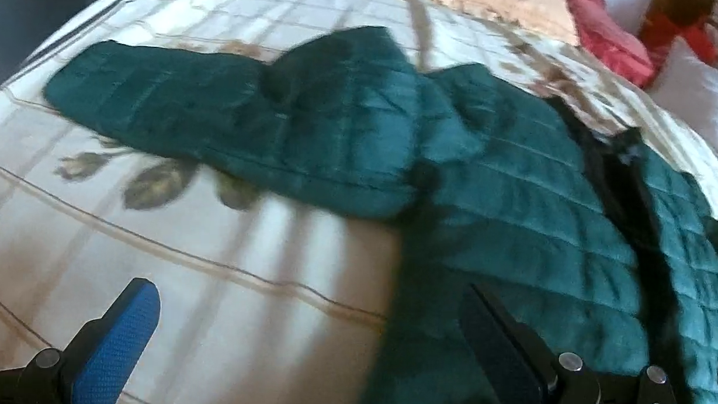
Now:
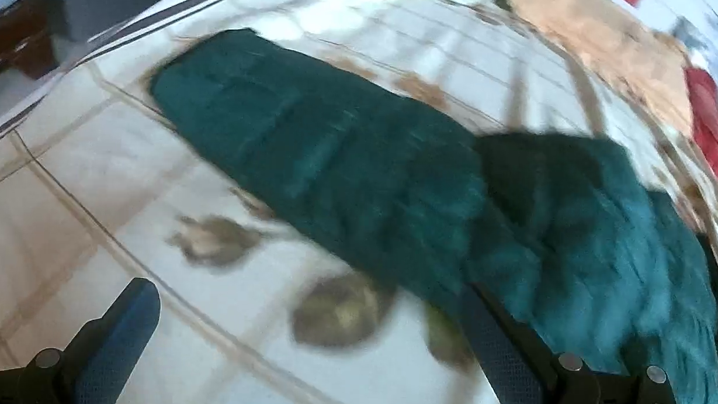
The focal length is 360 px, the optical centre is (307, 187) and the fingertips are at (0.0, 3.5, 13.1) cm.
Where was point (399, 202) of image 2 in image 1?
[187, 108]
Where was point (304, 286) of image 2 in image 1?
[132, 176]
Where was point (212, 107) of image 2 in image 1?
[79, 92]
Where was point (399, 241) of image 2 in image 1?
[183, 129]
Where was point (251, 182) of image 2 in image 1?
[102, 127]
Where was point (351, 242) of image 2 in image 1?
[154, 139]
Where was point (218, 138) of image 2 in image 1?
[82, 108]
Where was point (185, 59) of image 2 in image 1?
[65, 69]
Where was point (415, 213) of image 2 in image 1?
[200, 112]
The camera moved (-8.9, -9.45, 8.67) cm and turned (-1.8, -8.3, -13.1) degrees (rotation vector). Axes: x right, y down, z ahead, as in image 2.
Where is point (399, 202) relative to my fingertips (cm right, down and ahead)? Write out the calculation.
Same point in image 1: (187, 108)
Lens distortion: too large to triangulate
Depth: about 19.6 cm
Right of the camera = (x - centre x) * depth / focal length = (399 - 307) * 19.6 / 360 = 5.0 cm
Down from the camera = (y - centre y) * depth / focal length = (202 - 187) * 19.6 / 360 = 0.8 cm
Offset = (right, down, depth) - fingertips = (5.0, 0.8, 19.6) - (0.0, 3.5, 13.1) = (5.0, -2.7, 6.5) cm
If I closed now, would that point be between the fingertips? no
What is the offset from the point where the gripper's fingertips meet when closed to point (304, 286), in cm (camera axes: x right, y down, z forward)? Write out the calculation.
Same point in image 1: (132, 176)
Lens distortion: large, but it has little effect on this depth
With the camera's turn undone = (132, 176) rotated by (1.8, 8.3, 13.1) degrees = (200, 134)
Disparity in y = 134 - 286 = -152 px
Pixels from centre = 134 - 187 = -53 px
Depth = (focal length * move down - pixels from centre * move ahead) / disparity = (360 * (-9.45) - (-53) * 8.67) / (-152) = (-3402 - (-459.51)) / (-152) = -2942.49 / (-152) = 19.4 cm
Right of the camera = (x - centre x) * depth / focal length = (304 - 307) * 19.4 / 360 = -0.2 cm
Down from the camera = (y - centre y) * depth / focal length = (286 - 187) * 19.4 / 360 = 5.3 cm
Offset = (right, down, depth) - fingertips = (-0.2, 5.3, 19.4) - (0.0, 3.5, 13.1) = (-0.2, 1.8, 6.3) cm
If I closed now, would that point be between the fingertips? no
